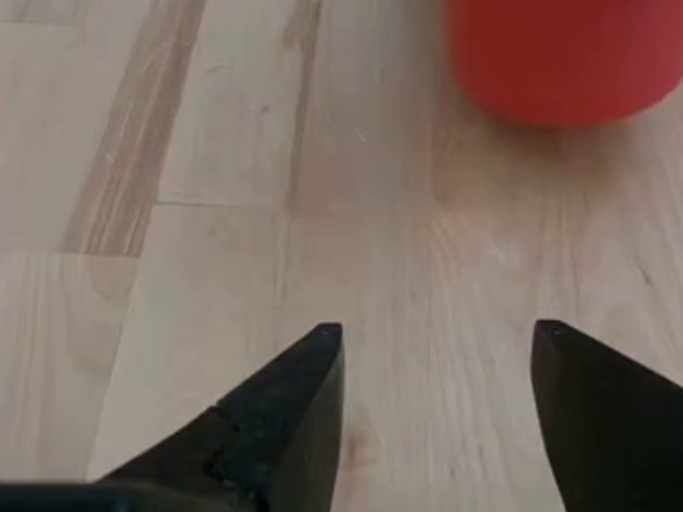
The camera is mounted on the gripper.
the red cup near (569,37) left or right of hand: right
axial distance tip to the red cup near (569,37) (cm): 10.4
Up/down to aim the jaws at the red cup near (569,37) (camera frame): up
